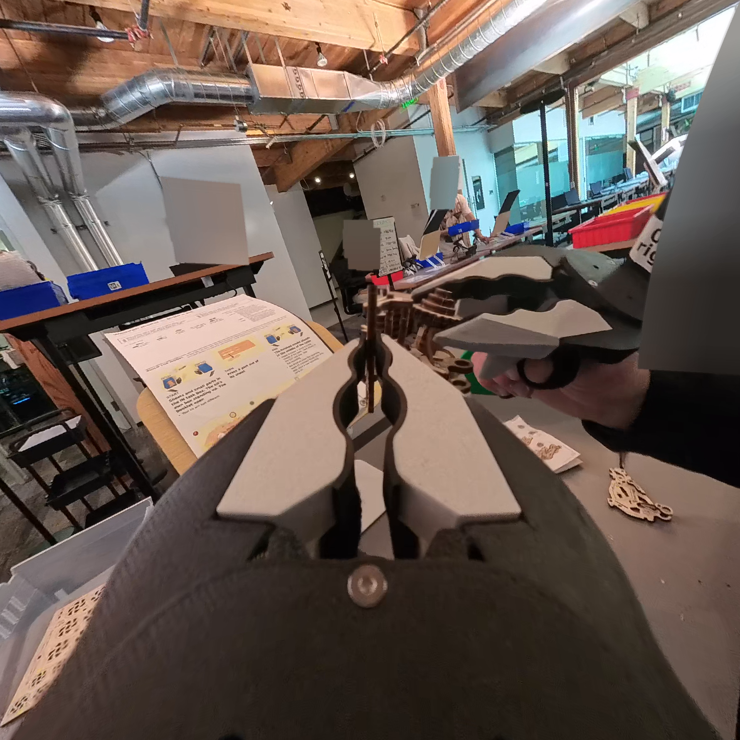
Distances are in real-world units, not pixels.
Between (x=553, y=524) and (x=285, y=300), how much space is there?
5245 mm

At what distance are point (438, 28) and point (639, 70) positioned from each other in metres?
3.724

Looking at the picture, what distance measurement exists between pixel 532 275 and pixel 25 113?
3370 millimetres

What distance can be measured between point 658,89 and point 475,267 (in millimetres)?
7956

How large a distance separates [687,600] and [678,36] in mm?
7211

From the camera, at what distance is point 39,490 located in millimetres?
2672

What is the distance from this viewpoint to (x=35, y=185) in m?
2.867

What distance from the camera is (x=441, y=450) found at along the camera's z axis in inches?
3.04

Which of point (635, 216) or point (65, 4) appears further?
point (65, 4)

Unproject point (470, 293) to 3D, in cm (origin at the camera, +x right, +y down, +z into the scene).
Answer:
(6.1, -4.6, 18.7)

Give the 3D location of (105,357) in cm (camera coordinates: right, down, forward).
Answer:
(-273.7, -13.4, 321.6)

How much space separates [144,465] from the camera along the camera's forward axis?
252.9cm

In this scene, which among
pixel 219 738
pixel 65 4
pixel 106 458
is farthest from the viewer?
pixel 65 4

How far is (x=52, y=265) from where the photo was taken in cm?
293.2

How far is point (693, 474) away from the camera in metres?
0.431

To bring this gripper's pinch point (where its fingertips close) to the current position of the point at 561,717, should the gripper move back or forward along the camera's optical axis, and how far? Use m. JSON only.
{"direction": "back", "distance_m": 0.114}

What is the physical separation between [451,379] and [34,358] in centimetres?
284.8

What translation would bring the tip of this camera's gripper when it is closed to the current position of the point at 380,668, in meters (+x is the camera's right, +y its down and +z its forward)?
(0.001, 0.055, -0.111)

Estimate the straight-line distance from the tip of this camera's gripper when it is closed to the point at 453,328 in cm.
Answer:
4.3

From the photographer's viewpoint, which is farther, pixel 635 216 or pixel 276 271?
pixel 276 271

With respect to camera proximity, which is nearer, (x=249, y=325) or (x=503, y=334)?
(x=503, y=334)

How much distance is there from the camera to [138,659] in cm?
4.2

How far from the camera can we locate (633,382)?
21.9 centimetres

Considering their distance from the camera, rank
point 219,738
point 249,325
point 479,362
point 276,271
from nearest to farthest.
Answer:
1. point 219,738
2. point 479,362
3. point 249,325
4. point 276,271

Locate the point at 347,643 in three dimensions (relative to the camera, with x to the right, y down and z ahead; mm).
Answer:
(-3, 38, 43)

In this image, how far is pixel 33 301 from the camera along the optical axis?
1243 mm

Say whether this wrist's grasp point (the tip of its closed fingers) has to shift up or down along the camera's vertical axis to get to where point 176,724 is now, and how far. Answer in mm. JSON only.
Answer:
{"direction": "down", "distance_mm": 58}
